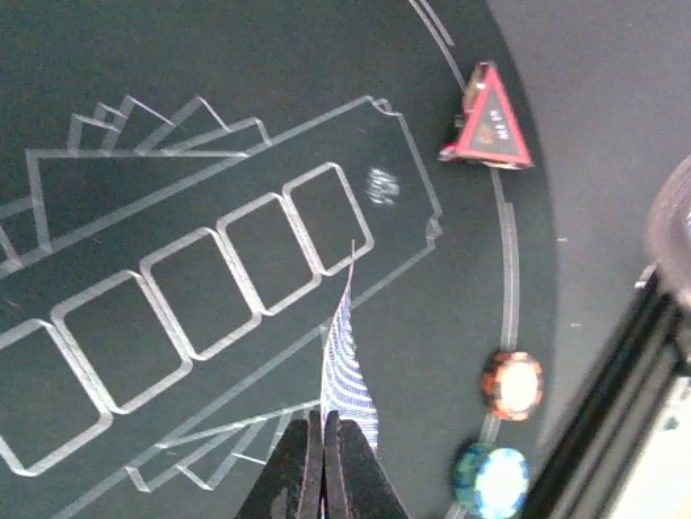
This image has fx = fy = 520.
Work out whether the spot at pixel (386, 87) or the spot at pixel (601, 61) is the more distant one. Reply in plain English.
Comparing the spot at pixel (386, 87) with the spot at pixel (601, 61), the object at greater depth is the spot at pixel (601, 61).
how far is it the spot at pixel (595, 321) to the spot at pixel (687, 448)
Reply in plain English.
distance from the spot at pixel (595, 321) to the spot at pixel (687, 448) is roughly 18.0 cm
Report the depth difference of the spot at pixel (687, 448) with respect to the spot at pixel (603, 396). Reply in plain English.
The distance from the camera to the spot at pixel (687, 448) exceeds that to the spot at pixel (603, 396) by 6.7 cm.
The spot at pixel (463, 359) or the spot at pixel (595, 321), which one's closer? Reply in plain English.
Between the spot at pixel (463, 359) and the spot at pixel (595, 321), the nearer to the camera turns out to be the spot at pixel (463, 359).
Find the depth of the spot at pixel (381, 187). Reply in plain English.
From the viewpoint of this photo, the spot at pixel (381, 187) is 26.5 cm away.
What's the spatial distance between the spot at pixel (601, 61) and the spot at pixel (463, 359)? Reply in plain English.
A string stretched from the spot at pixel (601, 61) to the spot at pixel (463, 359) would measure 25.4 cm.
